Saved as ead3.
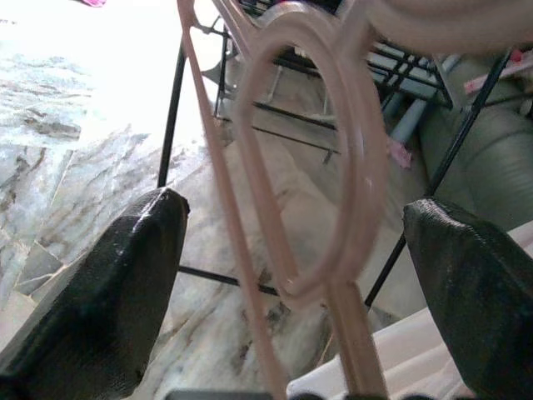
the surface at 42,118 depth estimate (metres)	1.056
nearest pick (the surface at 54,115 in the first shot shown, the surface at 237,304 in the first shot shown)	surface at 237,304 in the first shot shown
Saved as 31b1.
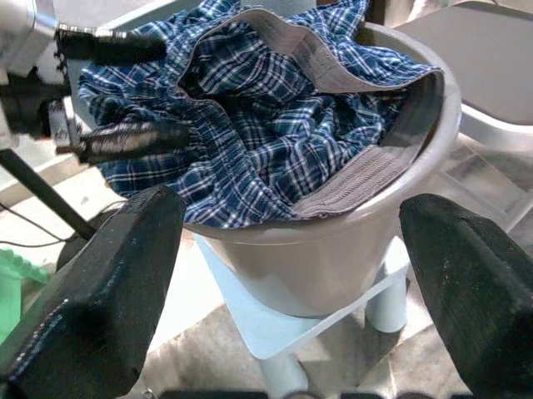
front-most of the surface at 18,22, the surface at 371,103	surface at 18,22
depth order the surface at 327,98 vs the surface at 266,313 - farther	surface at 266,313
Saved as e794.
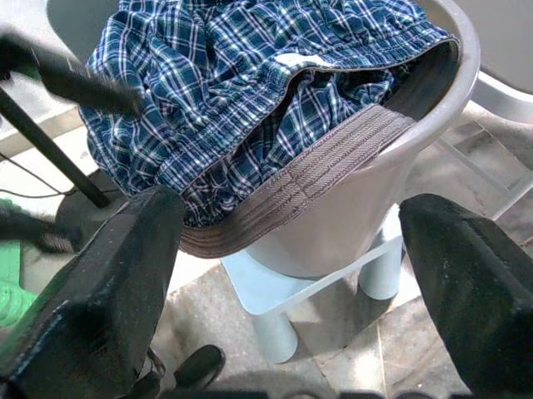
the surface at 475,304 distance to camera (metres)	0.068
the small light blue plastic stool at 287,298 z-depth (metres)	0.479
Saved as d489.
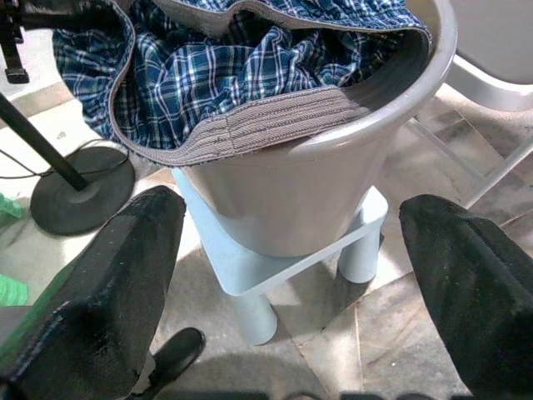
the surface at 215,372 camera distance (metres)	0.696
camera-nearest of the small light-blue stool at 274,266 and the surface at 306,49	surface at 306,49
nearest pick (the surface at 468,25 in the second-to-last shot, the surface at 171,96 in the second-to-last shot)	surface at 171,96 in the second-to-last shot
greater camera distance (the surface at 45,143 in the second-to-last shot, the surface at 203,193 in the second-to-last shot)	surface at 45,143 in the second-to-last shot
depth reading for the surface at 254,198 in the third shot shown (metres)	0.211
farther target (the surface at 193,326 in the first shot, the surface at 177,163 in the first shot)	surface at 177,163 in the first shot
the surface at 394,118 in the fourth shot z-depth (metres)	0.212
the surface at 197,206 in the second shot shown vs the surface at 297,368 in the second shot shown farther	surface at 297,368 in the second shot shown
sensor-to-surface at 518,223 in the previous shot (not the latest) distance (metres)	0.781
